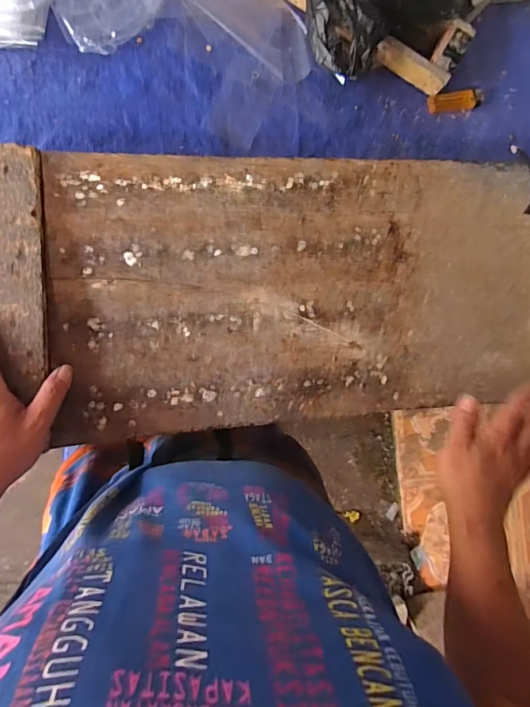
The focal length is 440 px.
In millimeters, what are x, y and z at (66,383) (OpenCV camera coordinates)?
(-192, 24, 425)

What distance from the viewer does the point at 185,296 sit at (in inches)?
18.24

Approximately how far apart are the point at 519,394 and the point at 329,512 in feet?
0.822

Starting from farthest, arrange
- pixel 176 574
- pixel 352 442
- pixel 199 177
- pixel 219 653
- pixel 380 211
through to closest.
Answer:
pixel 352 442
pixel 380 211
pixel 199 177
pixel 176 574
pixel 219 653

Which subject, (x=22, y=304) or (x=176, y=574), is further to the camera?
(x=22, y=304)

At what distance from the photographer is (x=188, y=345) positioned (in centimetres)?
46.8

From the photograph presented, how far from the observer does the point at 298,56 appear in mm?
508

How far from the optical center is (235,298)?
0.474 m

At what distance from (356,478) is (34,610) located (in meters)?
1.316

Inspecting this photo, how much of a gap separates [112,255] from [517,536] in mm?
1616

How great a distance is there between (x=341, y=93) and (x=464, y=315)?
32.3 centimetres

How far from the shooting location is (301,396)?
498 millimetres

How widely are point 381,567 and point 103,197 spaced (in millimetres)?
1367

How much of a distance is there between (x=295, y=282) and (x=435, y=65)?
0.343m

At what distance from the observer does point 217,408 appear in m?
0.478

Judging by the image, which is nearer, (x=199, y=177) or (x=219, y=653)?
(x=219, y=653)

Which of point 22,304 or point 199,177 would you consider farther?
point 199,177

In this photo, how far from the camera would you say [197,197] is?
456 mm

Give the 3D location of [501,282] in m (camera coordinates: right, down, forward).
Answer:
(0.289, -0.094, 0.540)

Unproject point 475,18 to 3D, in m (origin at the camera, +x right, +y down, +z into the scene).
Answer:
(0.293, -0.472, 0.558)

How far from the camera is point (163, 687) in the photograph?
218 mm

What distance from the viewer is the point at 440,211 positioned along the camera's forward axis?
1.690ft

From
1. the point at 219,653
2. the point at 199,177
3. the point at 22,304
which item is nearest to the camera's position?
the point at 219,653
